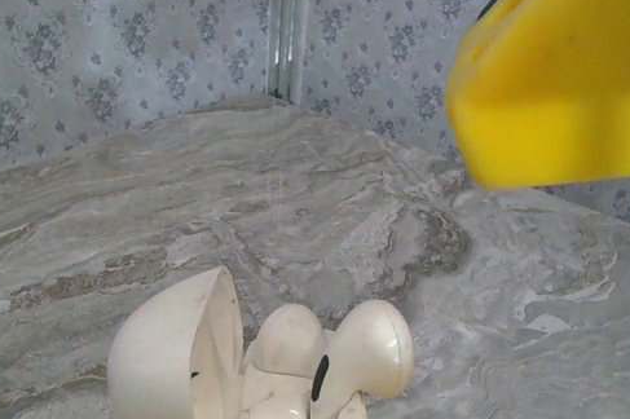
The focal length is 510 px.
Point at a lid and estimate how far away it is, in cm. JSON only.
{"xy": [176, 352], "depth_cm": 6.7}
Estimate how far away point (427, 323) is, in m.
0.375
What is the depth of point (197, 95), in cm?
70.5
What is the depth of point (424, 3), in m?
0.638
